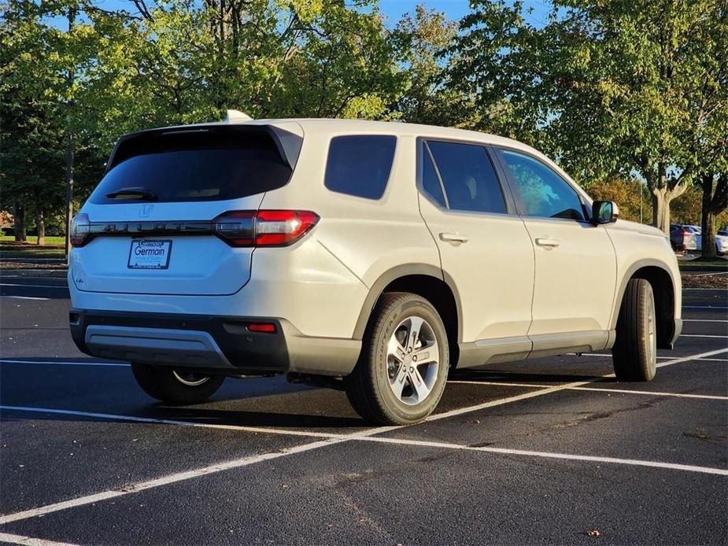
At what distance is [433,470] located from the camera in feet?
16.5

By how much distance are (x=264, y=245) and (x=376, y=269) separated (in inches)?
30.4

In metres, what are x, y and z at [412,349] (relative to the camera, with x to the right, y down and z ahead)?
(0.31, 0.50, 6.19)

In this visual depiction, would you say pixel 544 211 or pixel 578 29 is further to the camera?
pixel 578 29

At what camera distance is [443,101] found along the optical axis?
29.4 meters

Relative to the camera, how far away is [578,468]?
16.7 ft

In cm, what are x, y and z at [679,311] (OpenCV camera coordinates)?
(288, 36, 870)

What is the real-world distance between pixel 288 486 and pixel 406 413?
5.16 feet

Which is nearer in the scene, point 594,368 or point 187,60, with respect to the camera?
point 594,368

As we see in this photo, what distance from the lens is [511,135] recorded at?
77.0 feet

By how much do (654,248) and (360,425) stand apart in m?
3.54

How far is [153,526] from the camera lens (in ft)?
13.3

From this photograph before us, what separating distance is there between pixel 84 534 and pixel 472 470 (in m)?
2.03

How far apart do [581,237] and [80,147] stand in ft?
144

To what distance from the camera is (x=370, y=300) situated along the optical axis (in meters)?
5.82

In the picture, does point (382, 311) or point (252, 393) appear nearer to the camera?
point (382, 311)

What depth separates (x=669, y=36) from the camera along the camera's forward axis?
2264cm

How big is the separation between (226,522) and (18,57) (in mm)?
29419

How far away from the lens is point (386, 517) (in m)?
4.18

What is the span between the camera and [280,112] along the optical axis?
27.2 m

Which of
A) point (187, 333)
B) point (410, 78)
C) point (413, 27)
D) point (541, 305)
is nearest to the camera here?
point (187, 333)

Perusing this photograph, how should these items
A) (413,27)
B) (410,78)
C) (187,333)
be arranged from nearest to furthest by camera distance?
(187,333) < (410,78) < (413,27)

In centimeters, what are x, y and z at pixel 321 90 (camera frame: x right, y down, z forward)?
(-118, -508, 2650)
